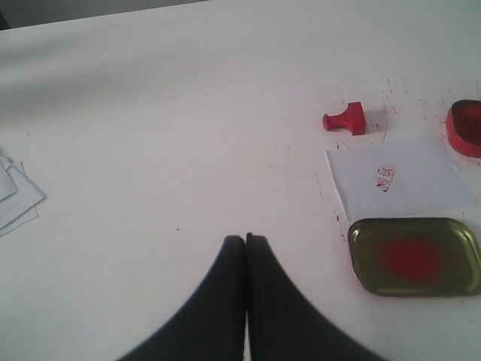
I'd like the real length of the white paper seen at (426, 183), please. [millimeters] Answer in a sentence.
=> At full length, the white paper seen at (426, 183) measures close to 149mm.
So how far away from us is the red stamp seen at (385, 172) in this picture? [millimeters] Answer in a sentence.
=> The distance from the camera to the red stamp seen at (385, 172) is 462mm.
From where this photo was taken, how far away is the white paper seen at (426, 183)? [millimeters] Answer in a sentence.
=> The white paper seen at (426, 183) appears at a camera distance of 448mm.
